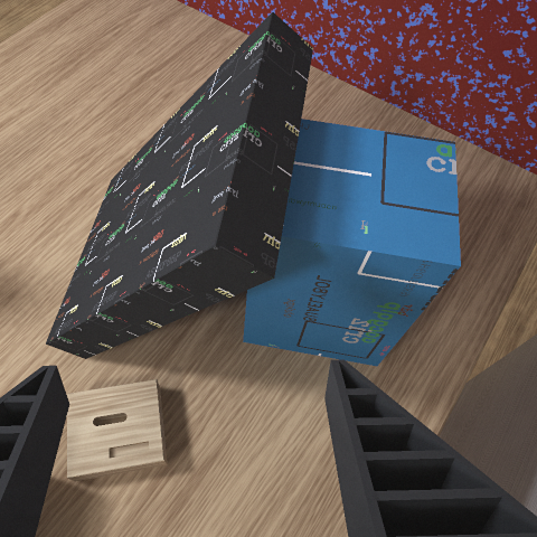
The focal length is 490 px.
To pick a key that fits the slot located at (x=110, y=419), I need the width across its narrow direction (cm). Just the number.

0.6

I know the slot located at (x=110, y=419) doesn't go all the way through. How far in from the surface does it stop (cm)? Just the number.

1.1

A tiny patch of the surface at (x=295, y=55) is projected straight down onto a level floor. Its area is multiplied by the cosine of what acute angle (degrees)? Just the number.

36

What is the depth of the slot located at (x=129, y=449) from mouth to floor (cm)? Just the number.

0.3

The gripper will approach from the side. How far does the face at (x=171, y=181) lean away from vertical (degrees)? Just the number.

36

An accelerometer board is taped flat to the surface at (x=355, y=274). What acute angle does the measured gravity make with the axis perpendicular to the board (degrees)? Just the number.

90

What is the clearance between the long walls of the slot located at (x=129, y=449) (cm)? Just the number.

0.7

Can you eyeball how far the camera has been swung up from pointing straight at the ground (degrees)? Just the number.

30

